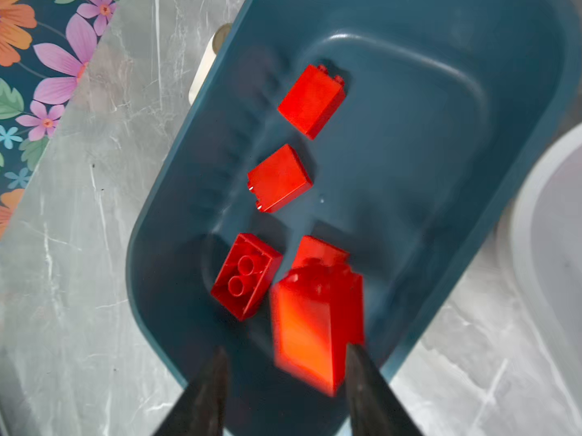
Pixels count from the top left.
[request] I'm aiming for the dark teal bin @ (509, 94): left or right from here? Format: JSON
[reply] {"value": "right"}
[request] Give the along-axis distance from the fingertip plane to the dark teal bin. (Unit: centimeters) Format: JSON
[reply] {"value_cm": 8.7}
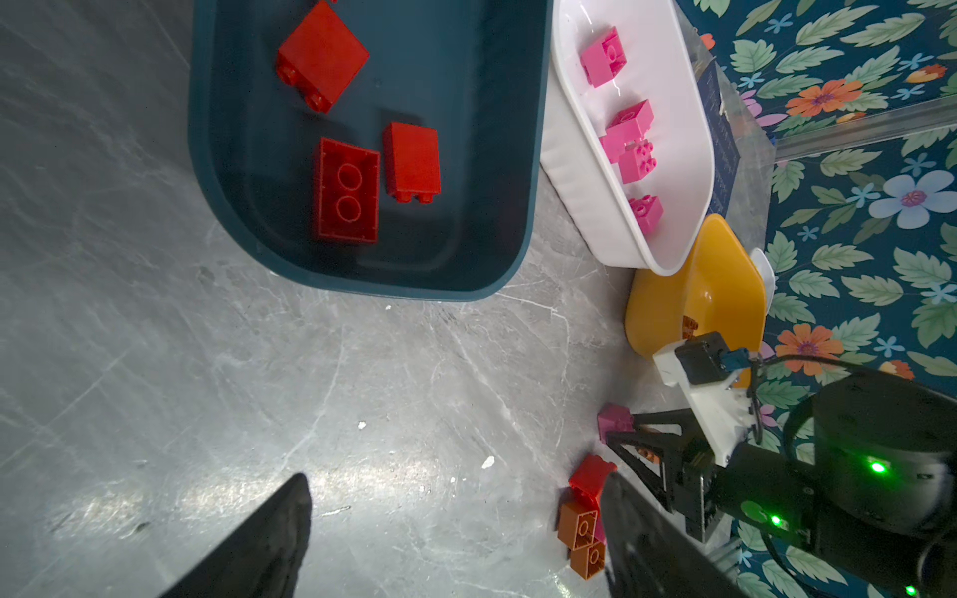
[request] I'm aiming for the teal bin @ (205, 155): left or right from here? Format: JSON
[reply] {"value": "left"}
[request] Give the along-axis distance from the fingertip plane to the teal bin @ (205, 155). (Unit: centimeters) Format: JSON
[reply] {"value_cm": 5.9}
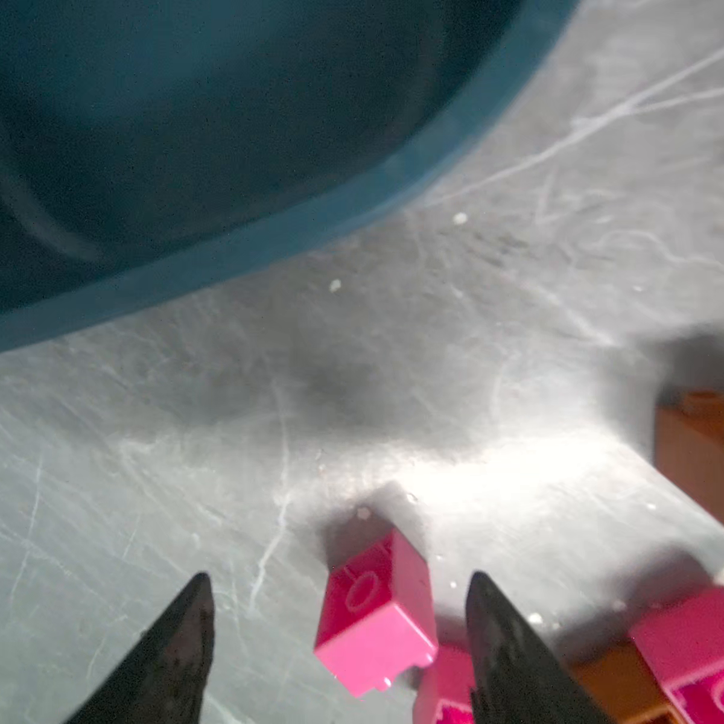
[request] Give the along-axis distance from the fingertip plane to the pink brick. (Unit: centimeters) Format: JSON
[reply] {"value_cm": 0.7}
